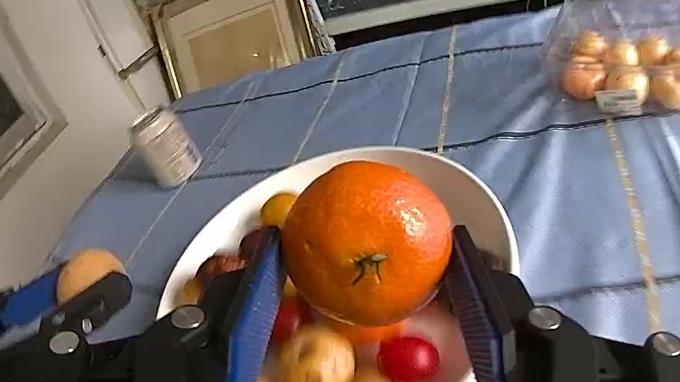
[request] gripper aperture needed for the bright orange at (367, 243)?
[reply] Approx. 1.8 inches
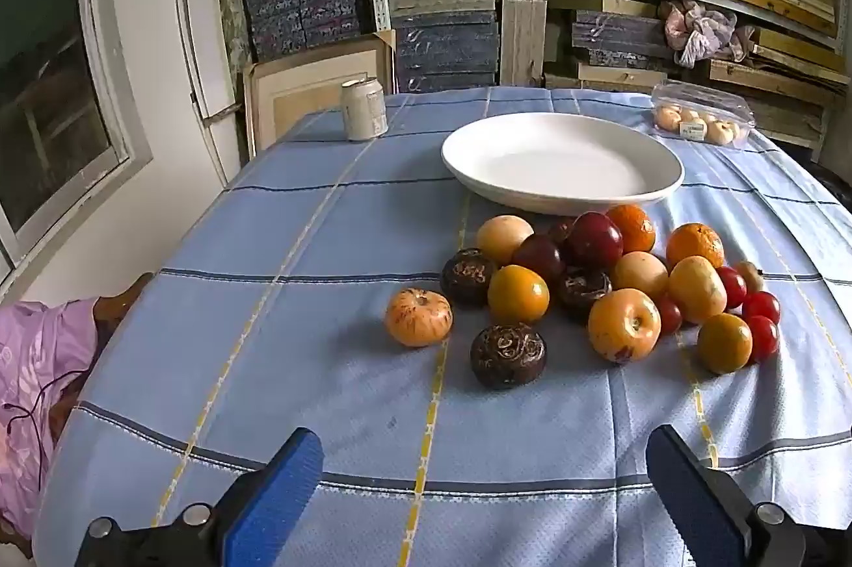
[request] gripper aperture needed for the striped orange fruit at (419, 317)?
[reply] Approx. 1.6 inches
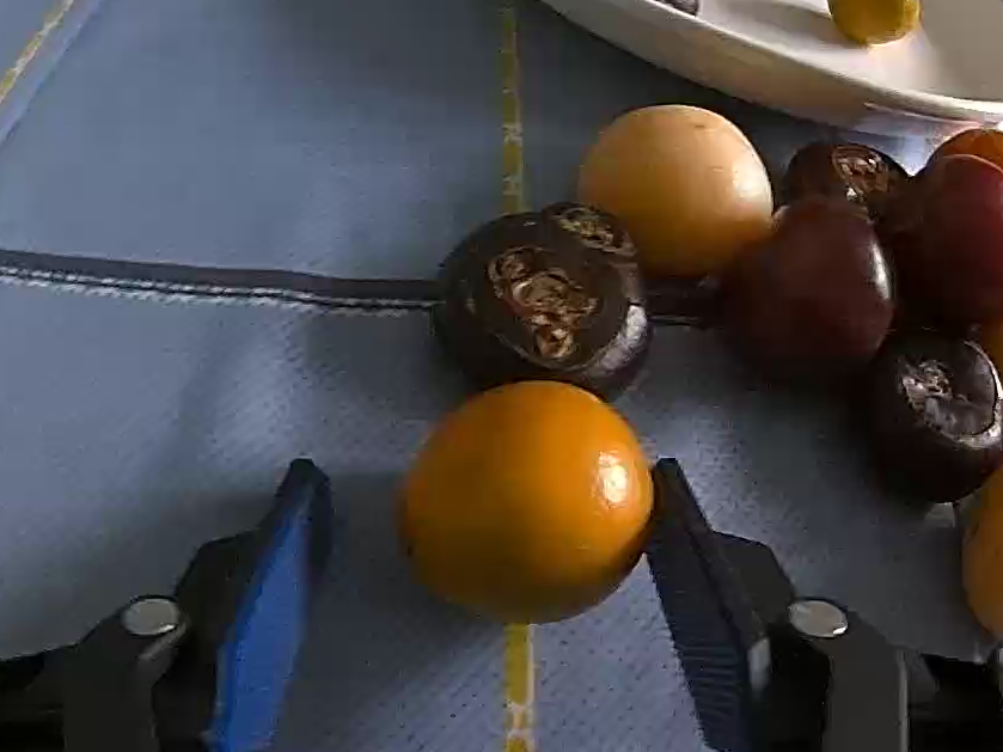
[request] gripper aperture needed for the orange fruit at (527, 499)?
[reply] Approx. 1.4 inches
